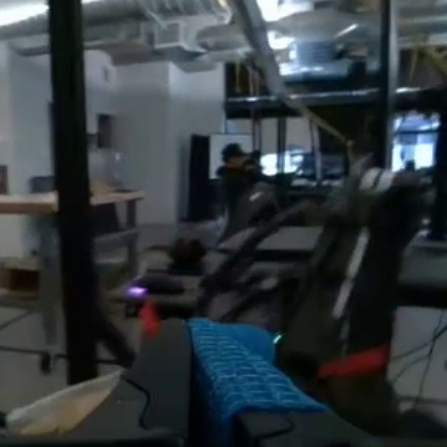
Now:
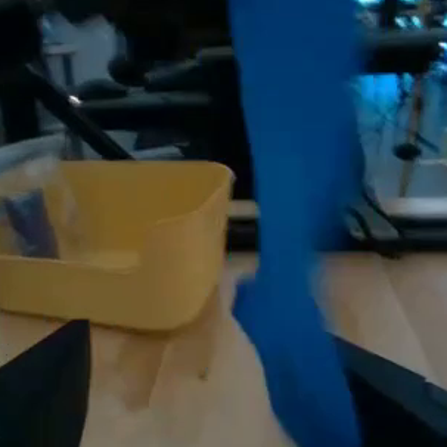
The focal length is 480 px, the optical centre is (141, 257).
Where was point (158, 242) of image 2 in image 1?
out of view
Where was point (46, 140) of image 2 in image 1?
[103, 380]
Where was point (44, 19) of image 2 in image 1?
moved
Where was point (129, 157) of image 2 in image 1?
hidden
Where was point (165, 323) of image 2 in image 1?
out of view
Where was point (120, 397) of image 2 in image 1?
out of view
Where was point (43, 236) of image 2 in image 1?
out of view
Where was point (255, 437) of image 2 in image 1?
out of view
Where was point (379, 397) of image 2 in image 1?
on the gripper
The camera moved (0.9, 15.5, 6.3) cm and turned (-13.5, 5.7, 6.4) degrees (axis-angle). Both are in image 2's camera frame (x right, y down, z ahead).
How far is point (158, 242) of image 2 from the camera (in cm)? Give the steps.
In image 1: out of view, so can't triangulate
Depth ≈ 39.5 cm
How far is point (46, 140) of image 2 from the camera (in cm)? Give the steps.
In image 1: (103, 380)
Lens distortion: small
Without the rotation = (103, 380) rotated by (13.5, -5.7, -6.4) degrees = (64, 271)
Parallax in y = 271 − 140 = 131 px
Pixels from centre = 271 − 257 = 14 px
Depth = (focal length × move down − pixels from centre × move ahead) ÷ parallax = (480 × 15.5 − 14 × 6.3) ÷ 131 = (7440 − 88.2) ÷ 131 = 7351.8 ÷ 131 = 56.1 cm
